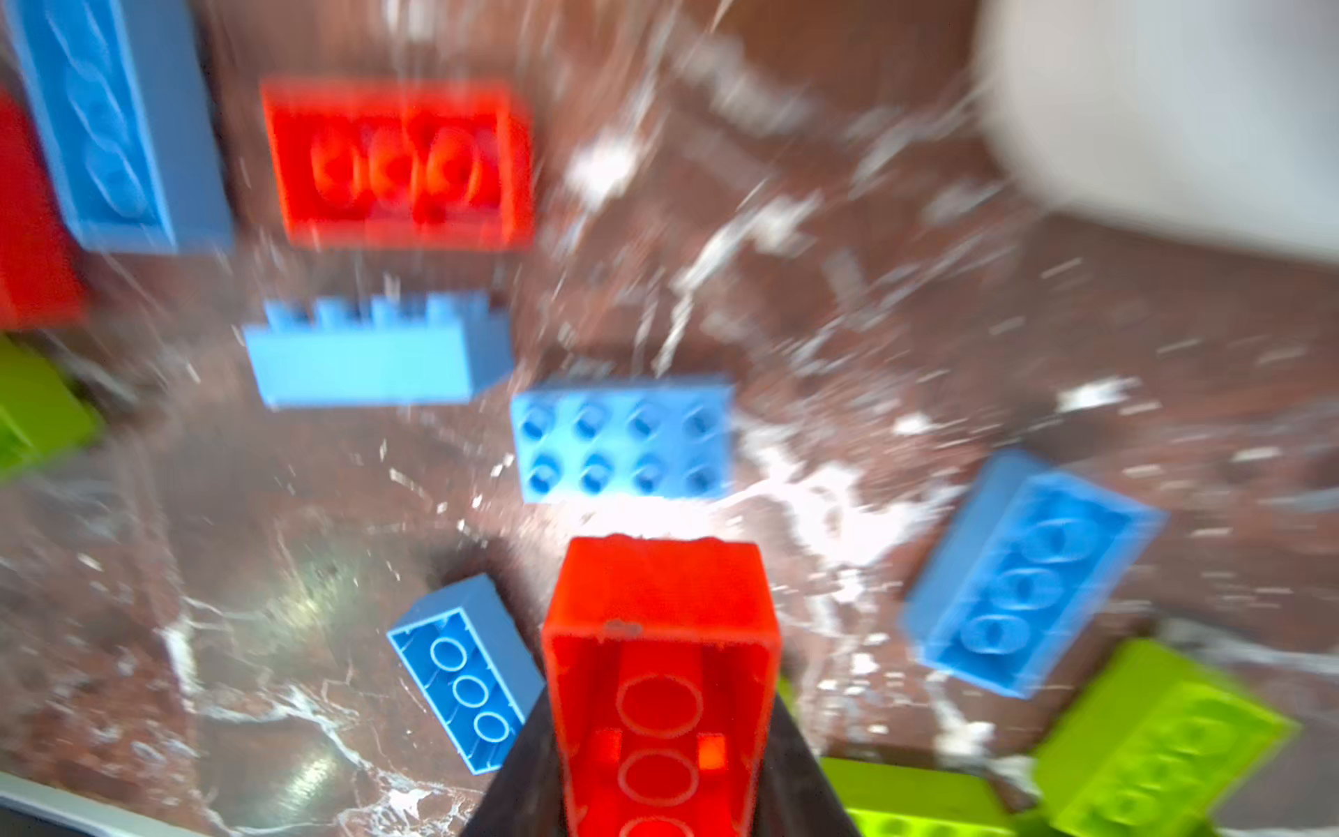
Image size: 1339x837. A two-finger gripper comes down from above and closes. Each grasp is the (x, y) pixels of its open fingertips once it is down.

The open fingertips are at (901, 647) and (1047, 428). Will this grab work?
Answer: Yes

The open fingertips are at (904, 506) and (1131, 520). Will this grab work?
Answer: Yes

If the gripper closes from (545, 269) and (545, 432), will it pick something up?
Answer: No

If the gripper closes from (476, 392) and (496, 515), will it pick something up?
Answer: No

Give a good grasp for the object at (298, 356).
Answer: [[393, 260], [418, 416]]

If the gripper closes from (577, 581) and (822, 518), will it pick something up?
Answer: No

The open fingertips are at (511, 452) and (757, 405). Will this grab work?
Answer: Yes

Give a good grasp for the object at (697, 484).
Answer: [[621, 342], [633, 508]]

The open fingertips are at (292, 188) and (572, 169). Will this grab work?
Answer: Yes

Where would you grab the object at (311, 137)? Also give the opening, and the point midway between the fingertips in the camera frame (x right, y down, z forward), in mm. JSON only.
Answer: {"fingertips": [[439, 84], [447, 265]], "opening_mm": 45, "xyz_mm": [-61, -66, 138]}

